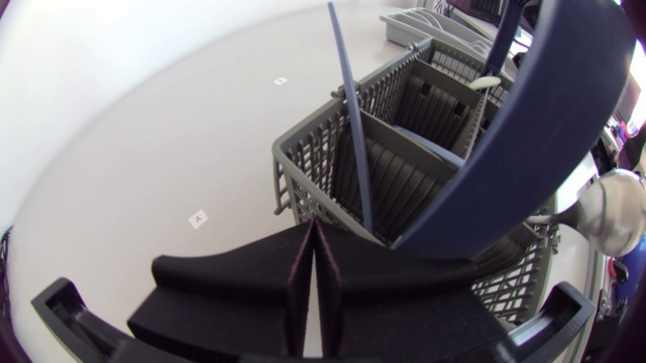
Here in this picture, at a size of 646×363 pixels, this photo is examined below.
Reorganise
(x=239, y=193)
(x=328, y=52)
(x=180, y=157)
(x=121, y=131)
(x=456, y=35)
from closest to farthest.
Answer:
(x=239, y=193) → (x=180, y=157) → (x=121, y=131) → (x=328, y=52) → (x=456, y=35)

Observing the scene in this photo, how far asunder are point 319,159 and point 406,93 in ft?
0.392

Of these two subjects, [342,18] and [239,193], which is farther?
[342,18]

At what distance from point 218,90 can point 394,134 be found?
298 millimetres

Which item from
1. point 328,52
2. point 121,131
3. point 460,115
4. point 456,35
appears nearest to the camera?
point 460,115

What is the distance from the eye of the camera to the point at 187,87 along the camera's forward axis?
1.110 ft

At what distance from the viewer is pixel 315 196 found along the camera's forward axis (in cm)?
9.6

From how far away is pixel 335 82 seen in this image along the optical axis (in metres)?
0.332

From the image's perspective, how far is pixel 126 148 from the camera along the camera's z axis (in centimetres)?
25.7

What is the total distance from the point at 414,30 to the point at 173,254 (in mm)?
524

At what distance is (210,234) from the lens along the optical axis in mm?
192

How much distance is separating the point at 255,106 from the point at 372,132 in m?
0.208

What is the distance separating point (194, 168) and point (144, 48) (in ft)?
1.115

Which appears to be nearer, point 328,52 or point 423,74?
point 423,74

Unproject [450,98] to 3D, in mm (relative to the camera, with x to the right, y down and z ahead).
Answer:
(120, -58, 169)

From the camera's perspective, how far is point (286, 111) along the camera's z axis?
0.290 meters

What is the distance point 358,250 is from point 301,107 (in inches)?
10.06

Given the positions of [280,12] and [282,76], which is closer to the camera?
[282,76]

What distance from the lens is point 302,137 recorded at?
114 millimetres

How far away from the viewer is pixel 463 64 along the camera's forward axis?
18.4cm

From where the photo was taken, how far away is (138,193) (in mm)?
215

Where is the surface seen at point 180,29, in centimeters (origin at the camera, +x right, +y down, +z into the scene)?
(-28.9, -29.3, 37.2)

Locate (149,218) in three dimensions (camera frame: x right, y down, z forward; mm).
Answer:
(-177, 58, 197)
